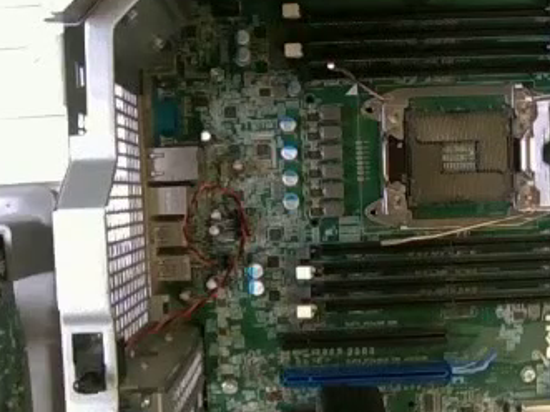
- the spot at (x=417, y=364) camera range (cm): 35.9
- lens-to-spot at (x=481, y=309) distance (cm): 35.9
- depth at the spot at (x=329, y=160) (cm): 35.8
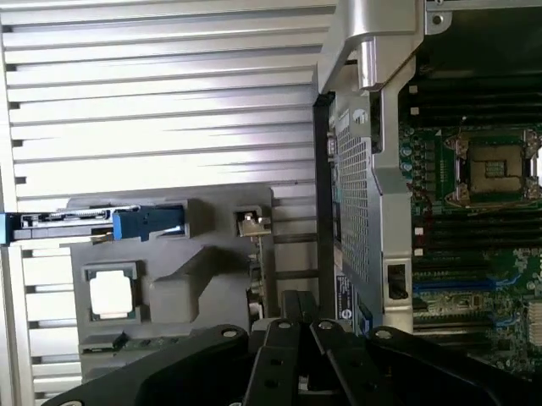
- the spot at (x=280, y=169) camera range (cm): 35.1
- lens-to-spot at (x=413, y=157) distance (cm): 33.5
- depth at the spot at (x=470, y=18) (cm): 19.3
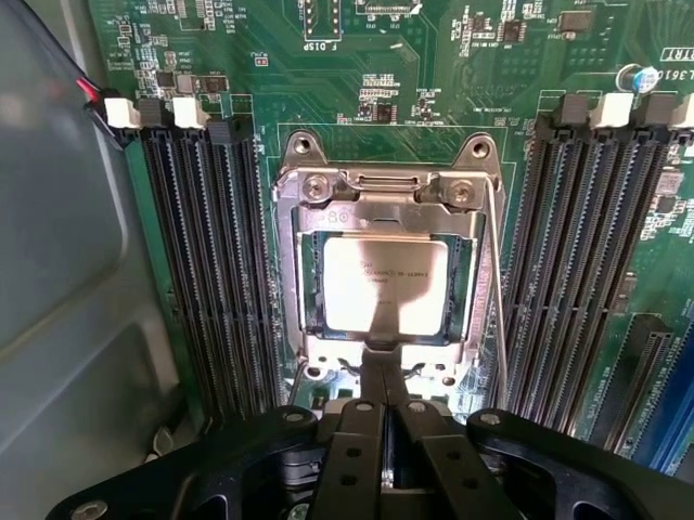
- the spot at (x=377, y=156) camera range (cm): 13.9
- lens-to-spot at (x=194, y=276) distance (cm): 16.6
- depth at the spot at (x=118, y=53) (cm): 13.3
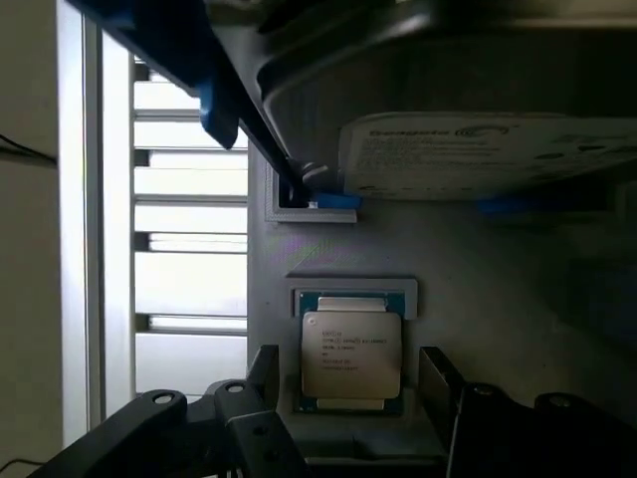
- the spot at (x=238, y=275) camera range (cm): 18.4
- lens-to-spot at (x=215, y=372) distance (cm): 18.6
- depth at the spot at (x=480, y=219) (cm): 17.3
